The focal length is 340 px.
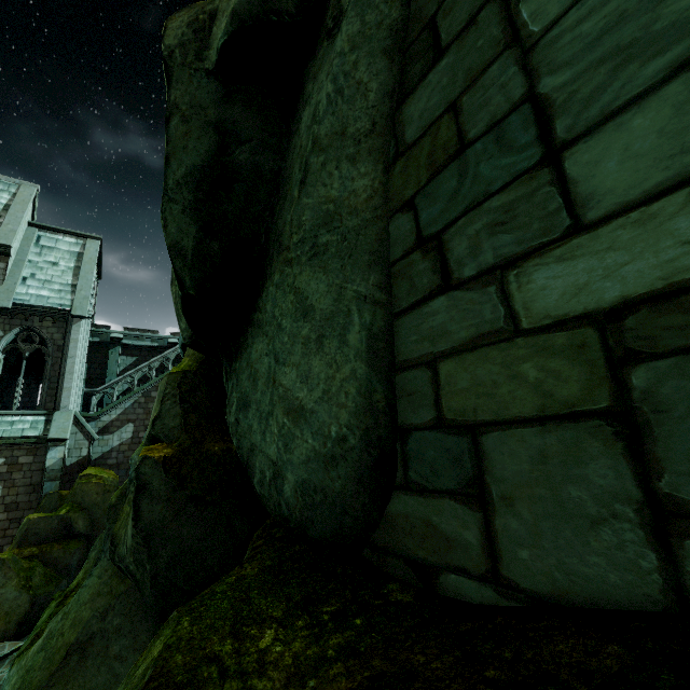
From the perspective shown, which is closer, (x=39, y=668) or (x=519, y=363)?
(x=519, y=363)

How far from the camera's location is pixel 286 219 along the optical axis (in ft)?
12.6

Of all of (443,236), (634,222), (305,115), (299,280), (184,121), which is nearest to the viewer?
(634,222)

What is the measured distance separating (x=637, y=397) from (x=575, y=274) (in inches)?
24.4

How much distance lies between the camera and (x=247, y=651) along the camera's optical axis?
1.90m

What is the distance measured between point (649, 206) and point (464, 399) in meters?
1.27

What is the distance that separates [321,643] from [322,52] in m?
5.38

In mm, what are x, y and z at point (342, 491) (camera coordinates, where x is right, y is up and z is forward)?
(-22, -1205, 2846)

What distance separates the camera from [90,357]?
21.5 metres

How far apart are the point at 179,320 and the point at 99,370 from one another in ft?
66.6

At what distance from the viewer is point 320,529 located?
9.95 ft

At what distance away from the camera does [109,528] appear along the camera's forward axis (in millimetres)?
6660

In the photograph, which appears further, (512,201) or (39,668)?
(39,668)

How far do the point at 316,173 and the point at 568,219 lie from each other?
250 centimetres

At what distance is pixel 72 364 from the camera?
18047 mm

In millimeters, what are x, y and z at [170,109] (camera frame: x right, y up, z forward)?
(-2348, 3177, 4652)

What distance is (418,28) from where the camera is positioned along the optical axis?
9.29ft

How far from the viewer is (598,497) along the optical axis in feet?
4.99

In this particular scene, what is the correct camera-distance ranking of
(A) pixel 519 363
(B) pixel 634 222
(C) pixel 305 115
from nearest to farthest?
1. (B) pixel 634 222
2. (A) pixel 519 363
3. (C) pixel 305 115

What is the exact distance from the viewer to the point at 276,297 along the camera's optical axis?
3.90 m

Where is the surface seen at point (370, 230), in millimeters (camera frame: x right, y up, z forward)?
(222, 1005, 3020)

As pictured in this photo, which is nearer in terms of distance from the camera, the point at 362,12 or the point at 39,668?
the point at 362,12

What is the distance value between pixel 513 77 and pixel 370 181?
130 cm
